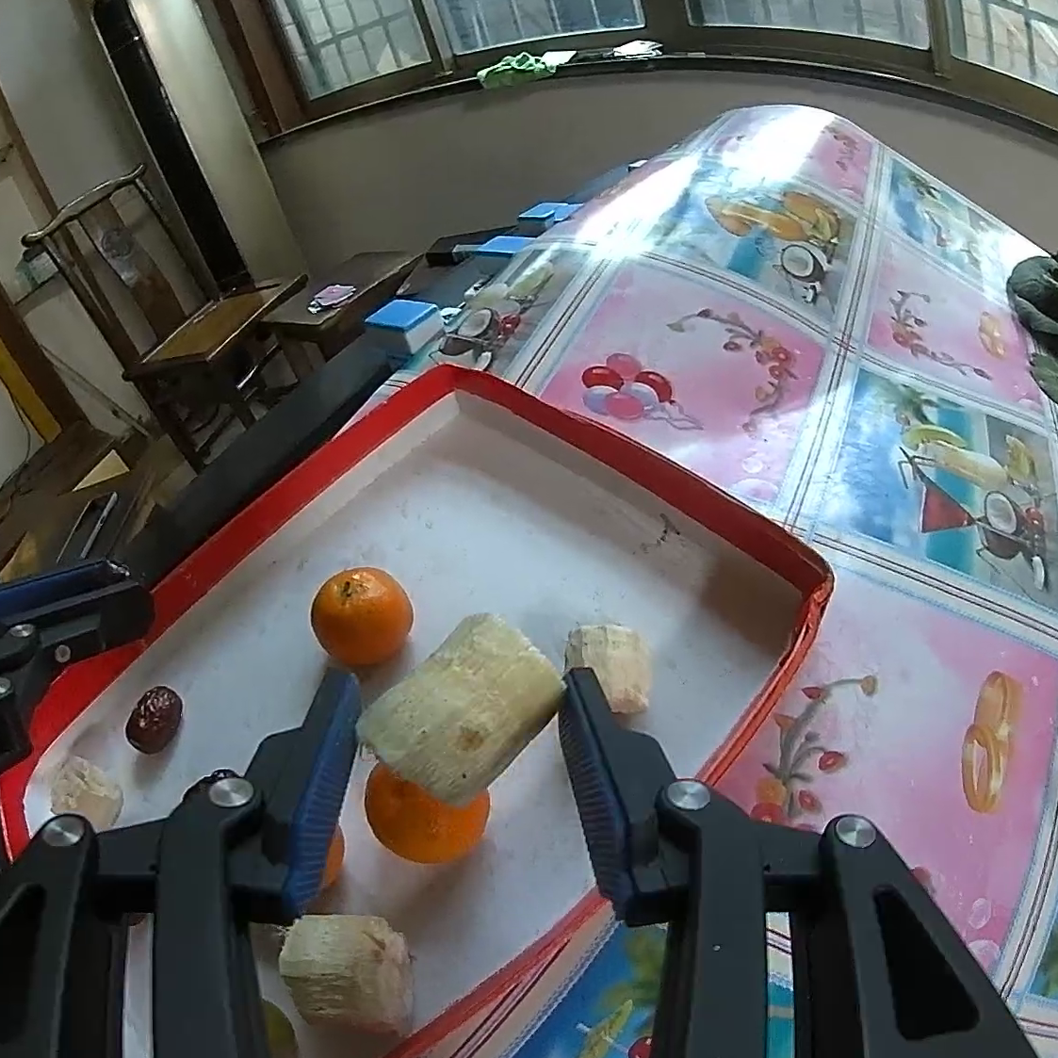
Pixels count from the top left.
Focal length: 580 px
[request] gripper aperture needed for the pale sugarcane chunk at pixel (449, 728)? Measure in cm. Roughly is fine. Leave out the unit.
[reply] 4
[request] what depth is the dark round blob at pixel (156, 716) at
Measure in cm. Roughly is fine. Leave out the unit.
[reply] 20
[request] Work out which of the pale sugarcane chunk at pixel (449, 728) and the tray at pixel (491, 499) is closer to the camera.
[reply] pale sugarcane chunk
